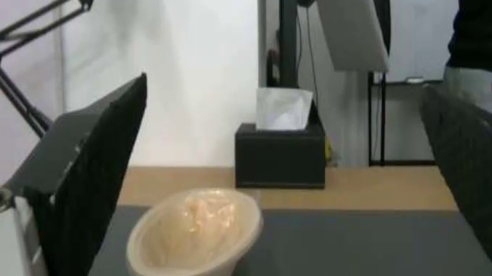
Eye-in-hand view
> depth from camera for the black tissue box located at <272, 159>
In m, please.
0.779 m.
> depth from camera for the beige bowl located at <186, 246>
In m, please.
0.485 m.
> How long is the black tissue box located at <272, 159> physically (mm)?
193 mm.
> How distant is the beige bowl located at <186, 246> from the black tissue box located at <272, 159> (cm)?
32.8 cm.
